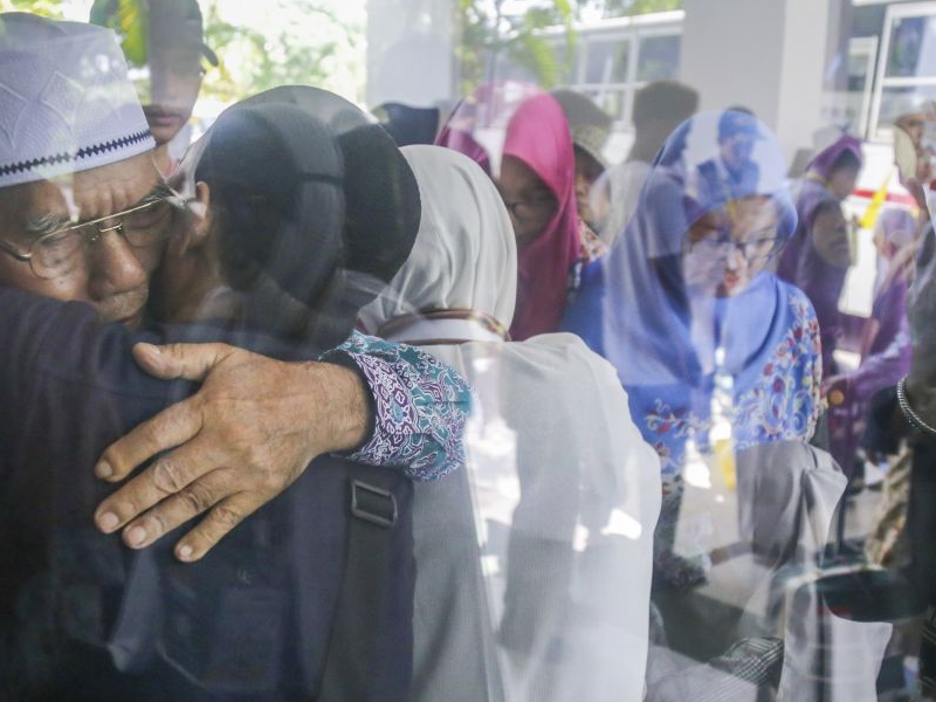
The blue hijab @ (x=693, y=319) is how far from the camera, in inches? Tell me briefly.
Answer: The blue hijab @ (x=693, y=319) appears at a camera distance of 96.3in.
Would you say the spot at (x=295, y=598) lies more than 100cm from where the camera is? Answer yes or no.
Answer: Yes.
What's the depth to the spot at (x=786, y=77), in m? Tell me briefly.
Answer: The z-distance from the camera to the spot at (x=786, y=77) is 2.460m.
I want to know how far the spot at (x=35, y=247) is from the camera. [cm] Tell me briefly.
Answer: From where the picture was taken, the spot at (x=35, y=247) is about 182.8cm away.
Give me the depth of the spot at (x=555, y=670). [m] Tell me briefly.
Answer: In this image, the depth of the spot at (x=555, y=670) is roughly 2.354m.
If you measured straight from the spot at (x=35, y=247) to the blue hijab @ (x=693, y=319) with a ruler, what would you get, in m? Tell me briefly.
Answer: The segment joining the spot at (x=35, y=247) and the blue hijab @ (x=693, y=319) has a length of 1.322m.
